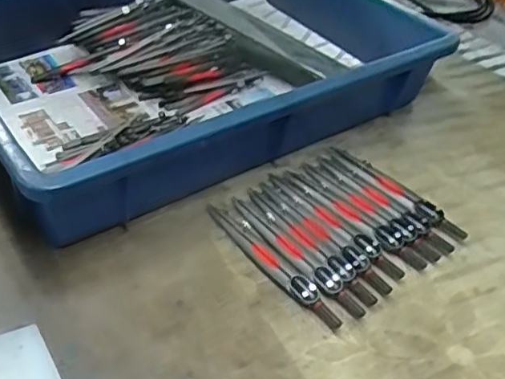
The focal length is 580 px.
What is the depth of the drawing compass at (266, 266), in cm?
41.0
